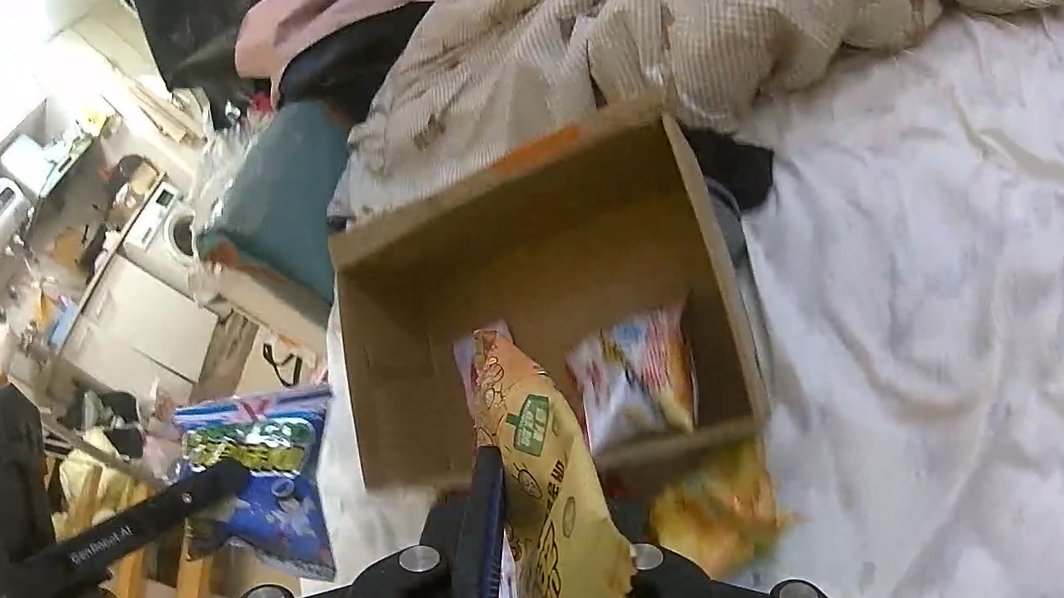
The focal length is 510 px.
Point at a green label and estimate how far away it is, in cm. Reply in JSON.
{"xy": [530, 425], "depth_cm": 10.6}
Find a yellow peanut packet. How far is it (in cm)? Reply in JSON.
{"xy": [567, 544], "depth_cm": 8.2}
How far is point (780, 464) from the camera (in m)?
0.28
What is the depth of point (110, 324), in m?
1.96
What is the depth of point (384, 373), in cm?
40.7
